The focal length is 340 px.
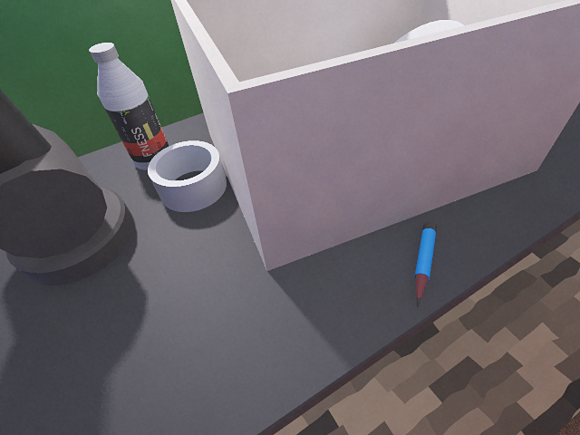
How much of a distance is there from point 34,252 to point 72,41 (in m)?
0.546

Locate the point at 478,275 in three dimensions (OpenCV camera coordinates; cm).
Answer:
(20.5, 6.4, 36.9)

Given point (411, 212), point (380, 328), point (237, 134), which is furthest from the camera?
point (411, 212)

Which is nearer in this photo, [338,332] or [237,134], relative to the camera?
[237,134]

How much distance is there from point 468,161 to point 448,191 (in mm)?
45

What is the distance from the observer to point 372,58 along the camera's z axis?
0.251m

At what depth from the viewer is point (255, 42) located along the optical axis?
493mm

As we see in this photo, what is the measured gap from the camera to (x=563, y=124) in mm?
413

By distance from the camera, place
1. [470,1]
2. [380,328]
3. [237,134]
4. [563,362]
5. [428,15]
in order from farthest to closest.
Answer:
[563,362]
[428,15]
[470,1]
[380,328]
[237,134]

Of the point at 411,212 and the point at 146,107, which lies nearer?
the point at 411,212

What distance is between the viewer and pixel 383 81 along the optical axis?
269mm

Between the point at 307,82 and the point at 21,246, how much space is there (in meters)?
0.325

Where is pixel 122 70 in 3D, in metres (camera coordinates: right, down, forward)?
(-0.217, -0.191, 0.438)

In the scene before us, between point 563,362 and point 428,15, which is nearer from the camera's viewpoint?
point 428,15

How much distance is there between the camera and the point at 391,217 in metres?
0.413

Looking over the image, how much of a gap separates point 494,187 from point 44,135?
557mm

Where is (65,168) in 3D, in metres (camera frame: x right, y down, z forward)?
(-0.221, -0.049, 0.333)

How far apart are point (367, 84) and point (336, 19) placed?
318 millimetres

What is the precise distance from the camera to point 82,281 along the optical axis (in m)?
0.400

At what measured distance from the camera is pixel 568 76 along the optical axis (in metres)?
0.353

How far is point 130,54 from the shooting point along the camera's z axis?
75.4 centimetres

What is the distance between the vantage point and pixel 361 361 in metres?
0.318

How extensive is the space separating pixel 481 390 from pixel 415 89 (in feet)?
2.958
